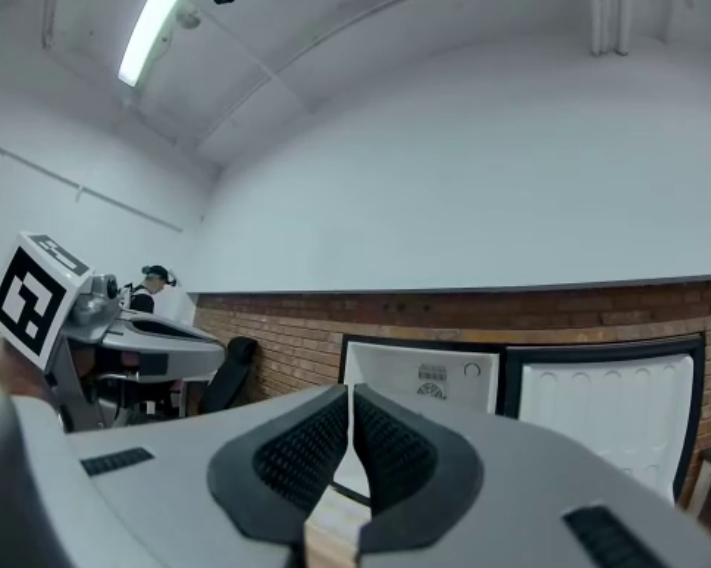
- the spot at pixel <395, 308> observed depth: 99.7 centimeters.
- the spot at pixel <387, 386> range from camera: 71.0 centimeters.
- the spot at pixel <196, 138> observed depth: 204.4 centimeters.
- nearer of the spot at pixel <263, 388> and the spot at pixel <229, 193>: The spot at pixel <263, 388>.
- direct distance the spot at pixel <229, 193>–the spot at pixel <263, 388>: 201.5 centimeters.
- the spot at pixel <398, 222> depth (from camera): 93.4 centimeters.
